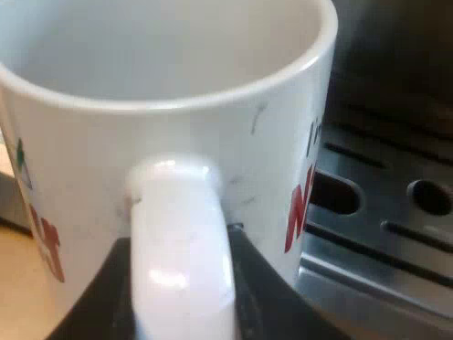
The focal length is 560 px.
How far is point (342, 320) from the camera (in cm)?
19.8
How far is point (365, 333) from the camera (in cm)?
19.9
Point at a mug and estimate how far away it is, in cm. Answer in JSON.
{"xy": [157, 77], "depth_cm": 17.8}
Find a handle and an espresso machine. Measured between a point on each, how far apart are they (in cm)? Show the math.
Handle: at (184, 292), depth ≈ 8.4 cm
Espresso machine: at (376, 270), depth ≈ 20.7 cm
Gap across the image ≈ 7.8 cm
Depth gap = 20.7 − 8.4 = 12.3 cm
Total distance = √(gap across the image² + depth gap²) = √(7.8² + 12.3²) = 14.6 cm
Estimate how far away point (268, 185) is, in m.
0.126
